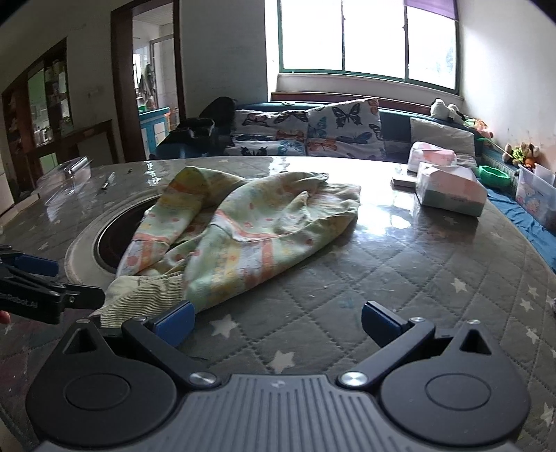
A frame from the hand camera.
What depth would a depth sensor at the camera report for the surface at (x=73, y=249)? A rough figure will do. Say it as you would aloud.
twenty-nine centimetres
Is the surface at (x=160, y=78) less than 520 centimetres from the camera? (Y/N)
Y
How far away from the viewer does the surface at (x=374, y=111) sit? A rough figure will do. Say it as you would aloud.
one hundred sixty-three centimetres
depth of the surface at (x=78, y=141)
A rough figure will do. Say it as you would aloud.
two hundred fifteen centimetres
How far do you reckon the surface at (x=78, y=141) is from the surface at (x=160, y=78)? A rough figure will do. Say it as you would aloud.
two hundred centimetres
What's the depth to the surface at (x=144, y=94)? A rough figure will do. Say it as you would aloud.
three hundred eight centimetres
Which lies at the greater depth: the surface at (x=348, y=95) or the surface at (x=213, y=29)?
the surface at (x=348, y=95)
